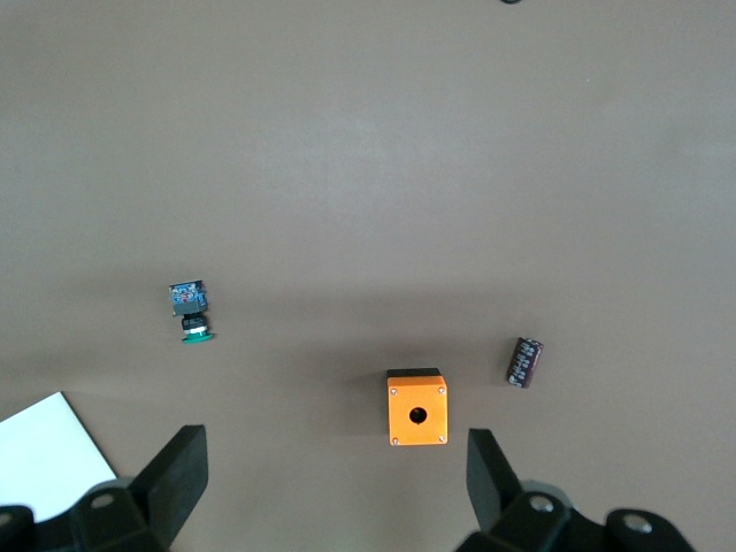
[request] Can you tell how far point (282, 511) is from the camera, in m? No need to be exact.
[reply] about 0.64 m
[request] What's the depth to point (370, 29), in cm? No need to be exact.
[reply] about 55 cm
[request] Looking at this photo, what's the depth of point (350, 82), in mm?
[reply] about 554 mm
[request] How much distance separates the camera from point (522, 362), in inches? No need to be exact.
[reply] about 23 in
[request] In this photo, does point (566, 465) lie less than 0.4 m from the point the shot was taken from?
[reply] no
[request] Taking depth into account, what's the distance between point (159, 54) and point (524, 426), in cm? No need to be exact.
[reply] about 69 cm
